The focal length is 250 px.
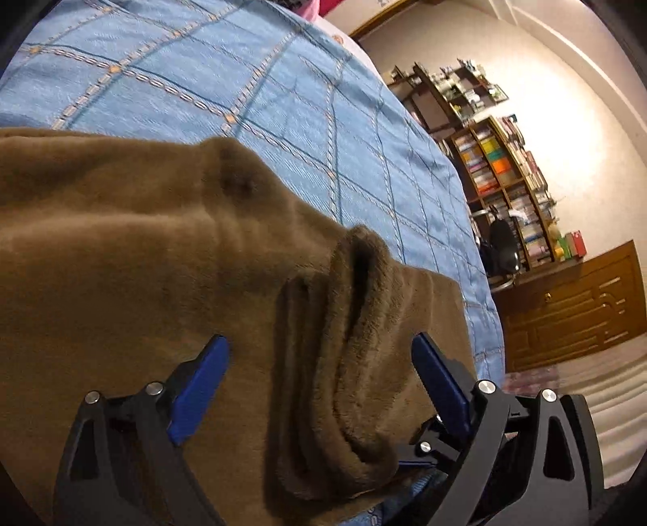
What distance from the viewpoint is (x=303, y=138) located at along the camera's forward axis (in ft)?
0.898

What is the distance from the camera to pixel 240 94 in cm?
21.8

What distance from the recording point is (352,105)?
16.77 inches

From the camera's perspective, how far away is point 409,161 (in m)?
0.546

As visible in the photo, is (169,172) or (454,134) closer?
(169,172)

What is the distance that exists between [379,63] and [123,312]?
16.037ft

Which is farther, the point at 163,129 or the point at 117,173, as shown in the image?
the point at 163,129

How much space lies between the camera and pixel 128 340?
8.3 centimetres

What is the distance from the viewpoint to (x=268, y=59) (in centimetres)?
27.7

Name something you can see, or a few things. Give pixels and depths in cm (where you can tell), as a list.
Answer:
- wooden cabinet (574, 307)
- blue checked bedspread (251, 93): 23.2 cm

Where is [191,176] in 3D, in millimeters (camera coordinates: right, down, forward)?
(-79, -56, 132)

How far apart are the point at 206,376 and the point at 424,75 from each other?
3.626 meters

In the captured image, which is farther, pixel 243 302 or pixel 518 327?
pixel 518 327

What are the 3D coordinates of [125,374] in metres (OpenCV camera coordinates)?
(-0.084, 0.046, 0.077)

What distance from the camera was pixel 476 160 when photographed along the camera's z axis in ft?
6.725

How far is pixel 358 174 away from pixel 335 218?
11.4 cm

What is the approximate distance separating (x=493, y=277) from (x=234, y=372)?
2.047 metres

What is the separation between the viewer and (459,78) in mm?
2224
